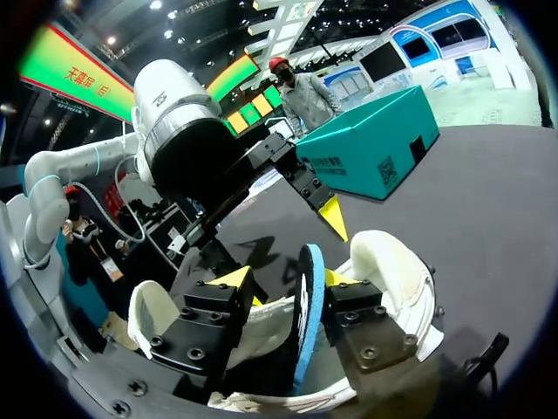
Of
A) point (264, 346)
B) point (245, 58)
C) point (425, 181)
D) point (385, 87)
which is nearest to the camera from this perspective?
point (264, 346)

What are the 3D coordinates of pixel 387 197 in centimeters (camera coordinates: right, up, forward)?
(18.9, 0.6, 29.8)

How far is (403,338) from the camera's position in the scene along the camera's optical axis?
44 millimetres

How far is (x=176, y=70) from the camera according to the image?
0.584 feet

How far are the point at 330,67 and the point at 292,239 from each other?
8929 millimetres

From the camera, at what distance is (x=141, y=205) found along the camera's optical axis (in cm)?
180.5

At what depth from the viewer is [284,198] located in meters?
0.66

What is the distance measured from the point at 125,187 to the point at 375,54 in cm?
893.7

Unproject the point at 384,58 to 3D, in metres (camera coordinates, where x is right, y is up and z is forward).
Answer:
(3.518, 4.955, 4.295)

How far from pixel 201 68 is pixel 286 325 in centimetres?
738.7

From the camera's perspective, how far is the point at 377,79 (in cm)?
526.5

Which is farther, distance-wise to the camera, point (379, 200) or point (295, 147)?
point (379, 200)

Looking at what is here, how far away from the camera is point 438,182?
0.23m

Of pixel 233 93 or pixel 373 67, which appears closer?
pixel 373 67

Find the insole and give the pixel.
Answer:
[309, 301]

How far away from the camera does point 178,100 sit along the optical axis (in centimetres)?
15.1

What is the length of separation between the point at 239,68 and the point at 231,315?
7869 mm

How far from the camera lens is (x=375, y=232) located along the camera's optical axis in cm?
9.5
